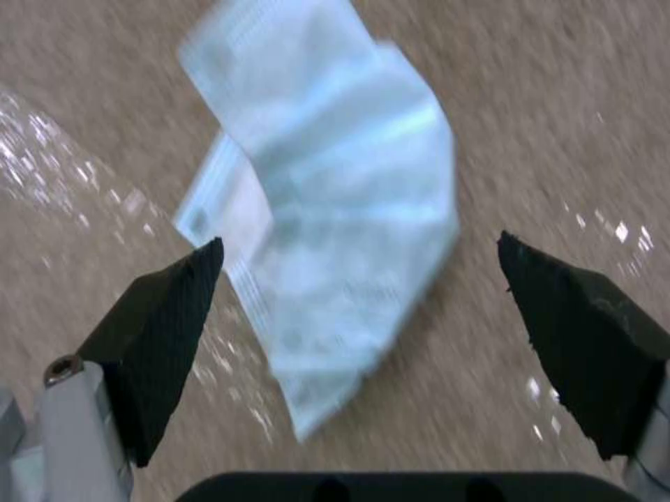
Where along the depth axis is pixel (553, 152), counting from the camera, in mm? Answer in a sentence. Relative to the camera, pixel (553, 152) sits at a depth of 168 millimeters.
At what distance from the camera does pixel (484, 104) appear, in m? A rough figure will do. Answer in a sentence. Measured from the camera, pixel (484, 104) is 0.17 meters away.
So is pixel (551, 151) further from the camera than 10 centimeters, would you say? Yep.
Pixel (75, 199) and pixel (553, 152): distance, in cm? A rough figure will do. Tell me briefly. Straight-line distance, pixel (75, 199) to pixel (553, 152): 23 centimeters.
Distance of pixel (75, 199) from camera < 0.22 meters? Yep.
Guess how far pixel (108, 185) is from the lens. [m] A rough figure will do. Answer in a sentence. Looking through the camera, pixel (108, 185) is about 0.16 meters away.
